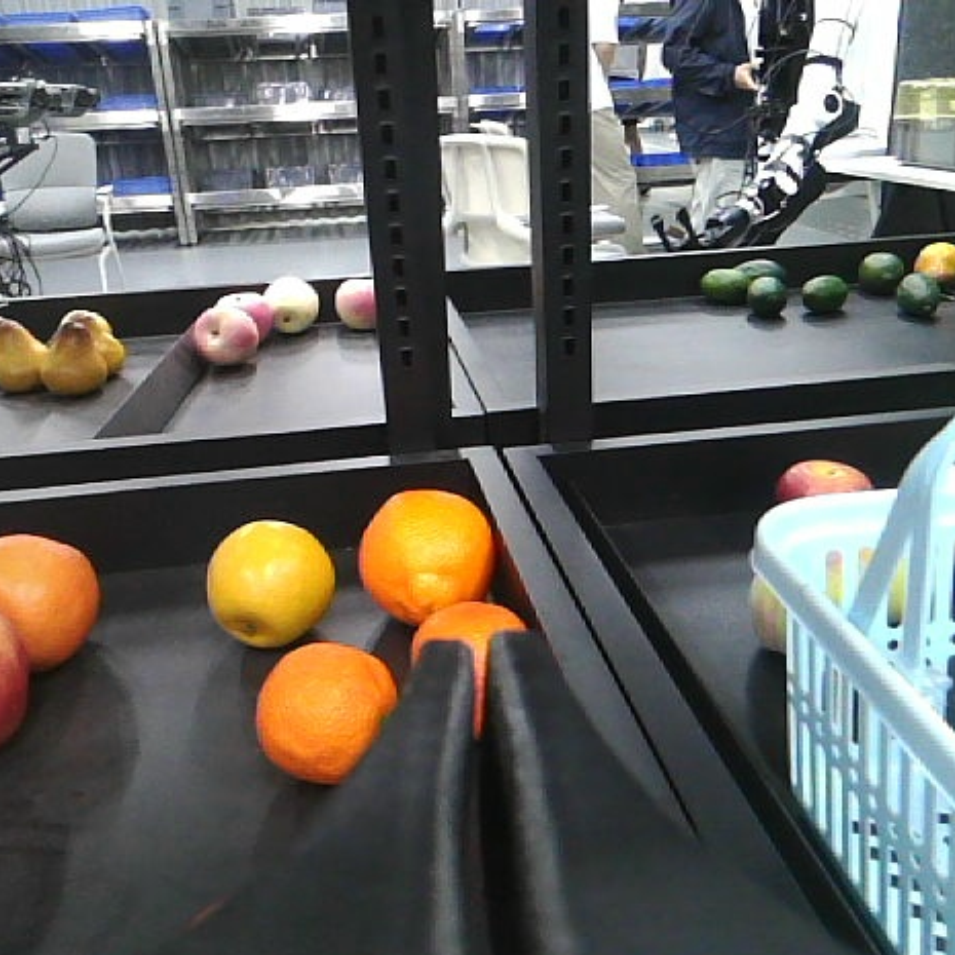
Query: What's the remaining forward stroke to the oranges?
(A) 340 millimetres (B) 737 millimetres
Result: A
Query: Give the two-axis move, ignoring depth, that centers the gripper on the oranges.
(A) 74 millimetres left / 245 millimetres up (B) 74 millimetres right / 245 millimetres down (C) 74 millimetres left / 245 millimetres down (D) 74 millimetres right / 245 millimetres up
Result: C
